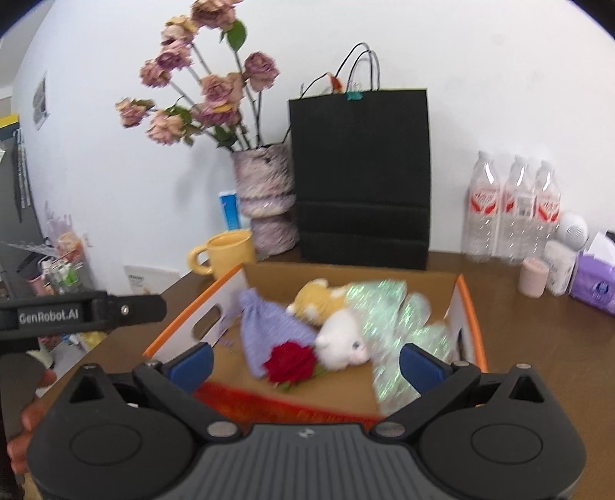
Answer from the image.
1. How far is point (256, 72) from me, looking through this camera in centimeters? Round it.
39 centimetres
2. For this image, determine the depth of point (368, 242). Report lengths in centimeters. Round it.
52 centimetres
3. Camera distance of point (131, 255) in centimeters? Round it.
110 centimetres
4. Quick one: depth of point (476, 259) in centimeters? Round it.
52 centimetres
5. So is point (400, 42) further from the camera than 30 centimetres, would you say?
yes
